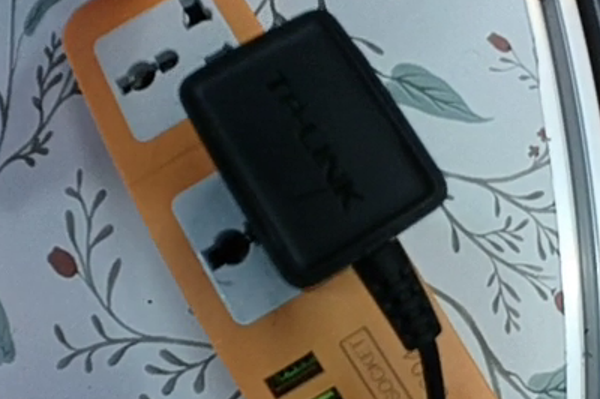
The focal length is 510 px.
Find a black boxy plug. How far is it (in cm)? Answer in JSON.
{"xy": [327, 170], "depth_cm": 6.8}
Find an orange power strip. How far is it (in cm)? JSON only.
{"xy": [320, 368], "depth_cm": 11.0}
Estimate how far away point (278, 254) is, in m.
0.07
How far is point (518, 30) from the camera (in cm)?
16.1
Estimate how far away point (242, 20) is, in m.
0.12
